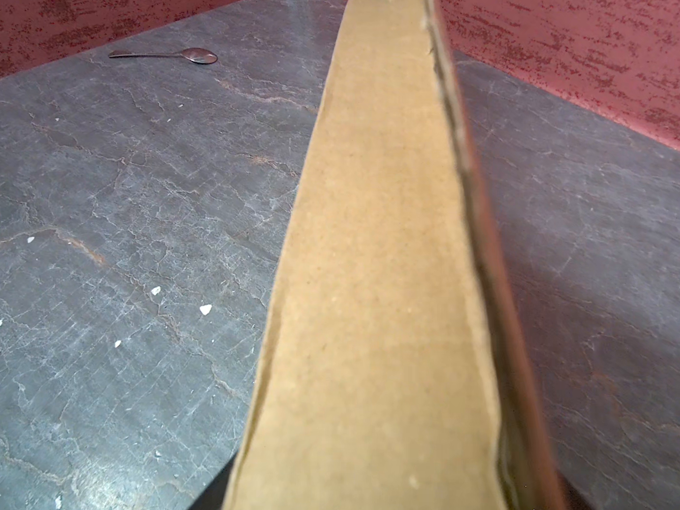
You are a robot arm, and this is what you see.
The box at [376, 265] closer than 10 centimeters to the lens? Answer yes or no.

yes

The spoon at [168, 54] closer than 42 centimeters to the lens? Answer yes or no.

no

The point at [542, 268] closer than 10 centimeters to the lens? Answer yes or no.

no

The point at [122, 121] closer than 20 centimeters to the lens? Answer yes or no.

no

